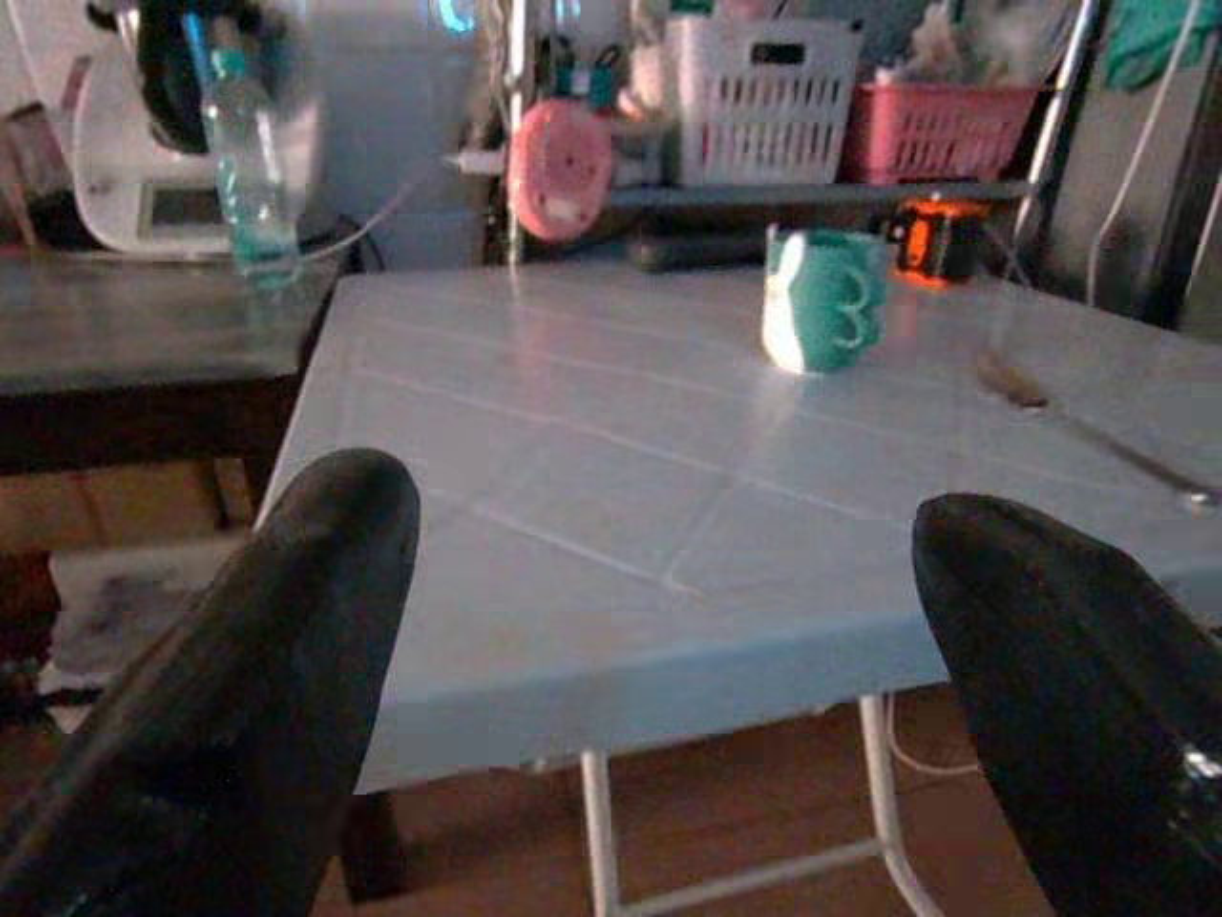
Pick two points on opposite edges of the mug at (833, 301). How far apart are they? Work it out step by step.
Physical span ~ 7.7 cm
Endpoints: (766, 297), (880, 305)
Span in the image = sqrt((880 - 766)**2 + (305 - 297)**2) = 114 px
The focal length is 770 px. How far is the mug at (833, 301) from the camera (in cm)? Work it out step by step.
Depth = focal length * physical span / span in the image = 770 * 7.7 / 114 = 52.0 cm
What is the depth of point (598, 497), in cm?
38.4
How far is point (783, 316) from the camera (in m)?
0.541
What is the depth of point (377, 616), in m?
0.086
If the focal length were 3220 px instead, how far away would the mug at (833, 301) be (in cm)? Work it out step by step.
Depth = focal length * physical span / span in the image = 3220 * 7.7 / 114 = 217.5 cm
